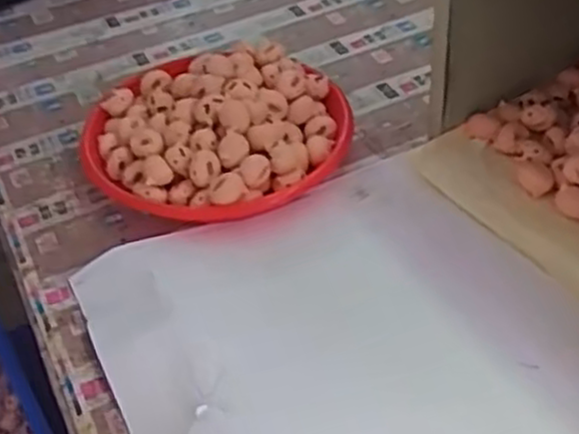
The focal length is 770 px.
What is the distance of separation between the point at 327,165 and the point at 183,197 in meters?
0.124

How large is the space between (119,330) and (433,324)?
0.225 m

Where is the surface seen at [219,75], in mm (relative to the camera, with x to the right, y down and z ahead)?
(-63, -127, 693)

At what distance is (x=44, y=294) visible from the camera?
0.601 m

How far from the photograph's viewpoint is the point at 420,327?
1.805ft

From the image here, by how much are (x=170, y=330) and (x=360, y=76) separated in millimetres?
392

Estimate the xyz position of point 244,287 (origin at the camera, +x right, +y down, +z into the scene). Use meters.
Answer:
(-0.033, 0.052, 0.563)

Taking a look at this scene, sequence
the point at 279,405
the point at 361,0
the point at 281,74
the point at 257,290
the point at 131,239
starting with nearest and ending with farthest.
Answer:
the point at 279,405 < the point at 257,290 < the point at 131,239 < the point at 281,74 < the point at 361,0

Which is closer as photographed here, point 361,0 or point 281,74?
point 281,74

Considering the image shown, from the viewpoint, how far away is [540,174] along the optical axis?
2.050 feet

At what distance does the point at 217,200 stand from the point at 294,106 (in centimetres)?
13.9

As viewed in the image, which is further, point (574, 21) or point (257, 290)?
point (574, 21)

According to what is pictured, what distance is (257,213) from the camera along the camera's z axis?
635 millimetres

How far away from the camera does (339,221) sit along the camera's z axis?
626mm

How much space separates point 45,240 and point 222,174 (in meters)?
0.164

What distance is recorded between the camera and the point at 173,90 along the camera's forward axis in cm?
71.0

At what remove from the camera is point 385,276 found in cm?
58.3

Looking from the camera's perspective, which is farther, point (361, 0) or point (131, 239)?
point (361, 0)

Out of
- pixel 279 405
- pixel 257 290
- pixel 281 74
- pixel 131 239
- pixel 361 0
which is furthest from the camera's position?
pixel 361 0

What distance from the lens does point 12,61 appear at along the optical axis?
884 millimetres

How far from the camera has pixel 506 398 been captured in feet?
1.688

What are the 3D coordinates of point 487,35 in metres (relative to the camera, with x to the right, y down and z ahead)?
(0.165, -0.151, 0.642)

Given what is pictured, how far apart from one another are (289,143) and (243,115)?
47mm
